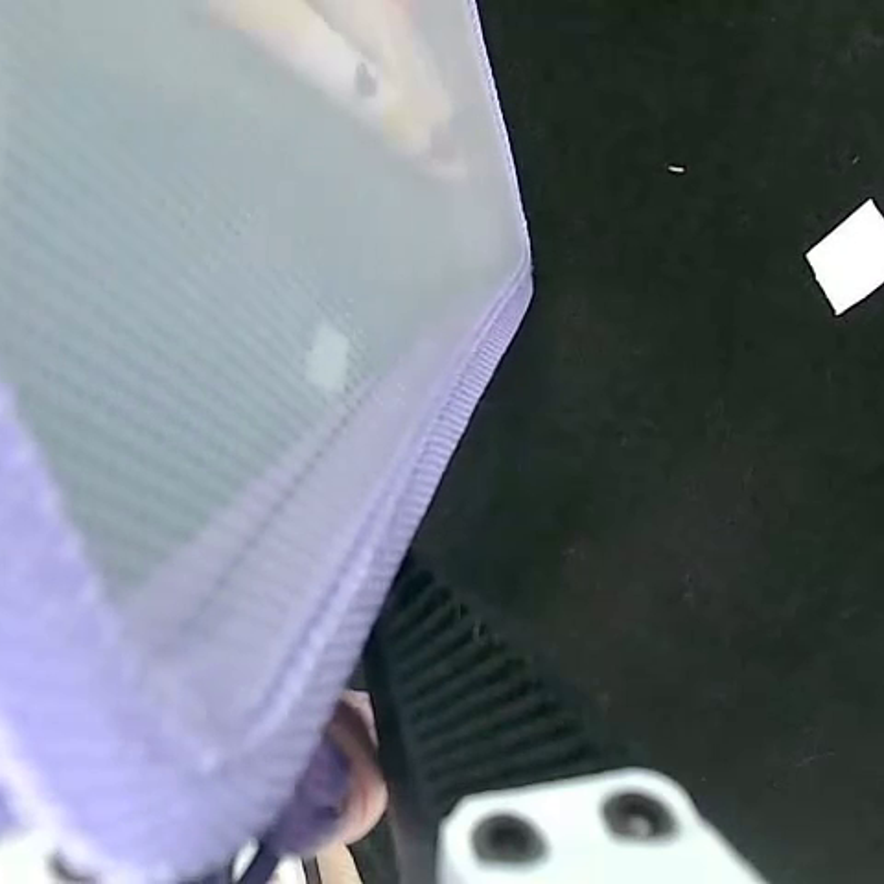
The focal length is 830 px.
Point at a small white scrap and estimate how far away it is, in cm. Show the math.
Position in the image: (859, 255)
Edge pixels: (832, 229), (878, 287)
Apparent size = sqrt((878 - 832)^2 + (287 - 229)^2) = 74 px
Physical size ≈ 2.2 cm
Distance from the camera = focal length * physical size / apparent size = 830 * 2.2 / 74 = 24.7 cm
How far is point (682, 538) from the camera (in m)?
0.262
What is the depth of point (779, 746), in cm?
28.1
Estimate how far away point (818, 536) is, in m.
0.261
